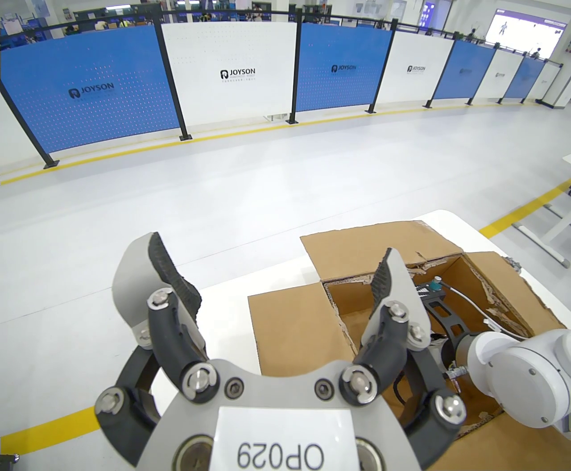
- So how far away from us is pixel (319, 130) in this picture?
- That's 272 centimeters.
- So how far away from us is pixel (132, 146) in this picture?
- That's 229 centimeters.
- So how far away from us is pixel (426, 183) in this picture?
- That's 203 centimeters.
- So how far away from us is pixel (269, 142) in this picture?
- That's 244 centimeters.
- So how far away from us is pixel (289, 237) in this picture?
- That's 148 centimeters.
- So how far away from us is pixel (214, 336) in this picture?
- That's 44 centimeters.
